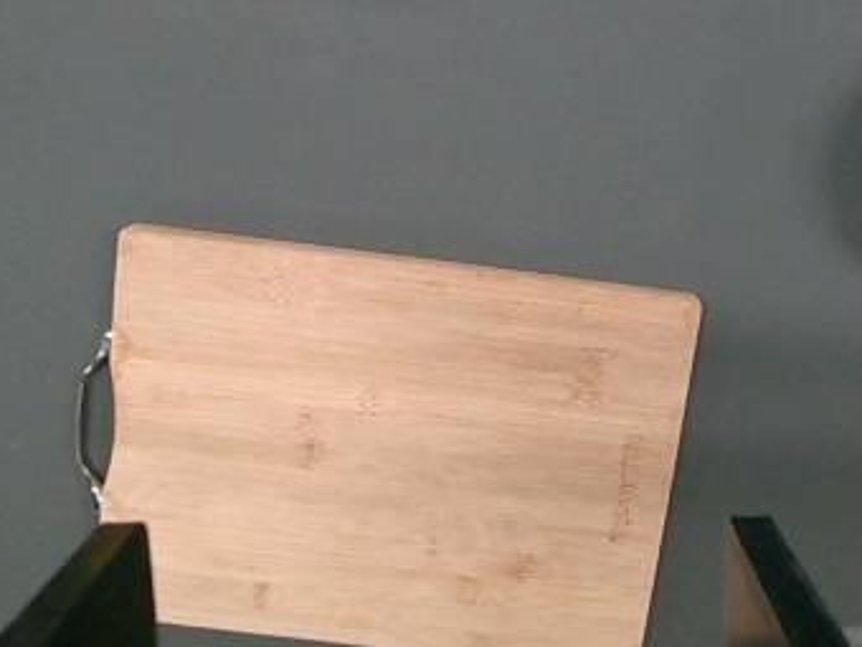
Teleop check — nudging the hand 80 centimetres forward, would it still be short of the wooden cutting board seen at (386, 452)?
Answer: No.
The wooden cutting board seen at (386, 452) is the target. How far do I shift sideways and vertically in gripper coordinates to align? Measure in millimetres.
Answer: 59 millimetres to the left, then 114 millimetres down.
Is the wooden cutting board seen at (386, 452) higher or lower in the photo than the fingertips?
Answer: Higher.
